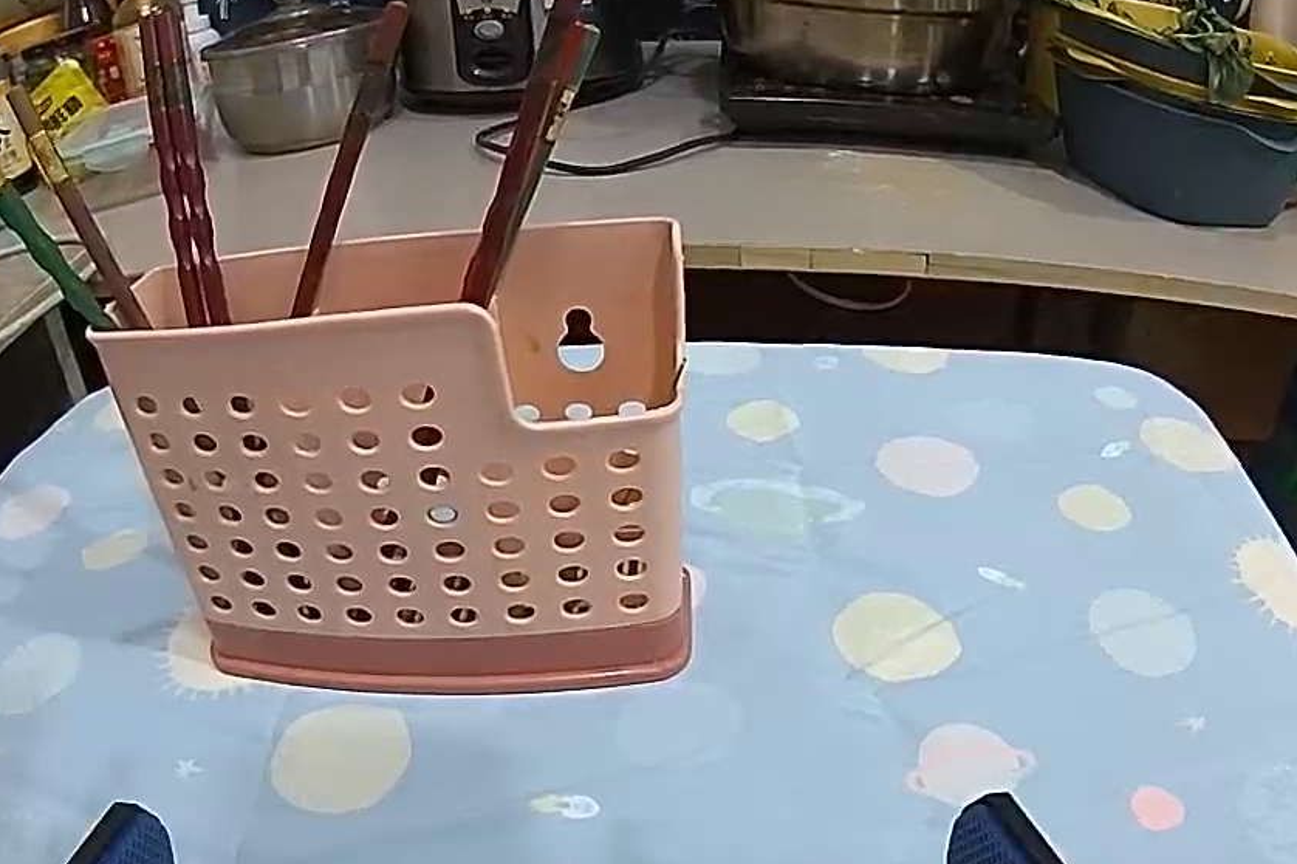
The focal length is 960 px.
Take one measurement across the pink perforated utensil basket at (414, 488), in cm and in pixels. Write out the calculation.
Real span ≈ 15.9 cm
Edges: (384, 239), (414, 692)
Span in the image = √((414 - 384)² + (692 - 239)²) = 454 px
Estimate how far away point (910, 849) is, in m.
0.269
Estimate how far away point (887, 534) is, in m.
0.384
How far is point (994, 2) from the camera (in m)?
0.632
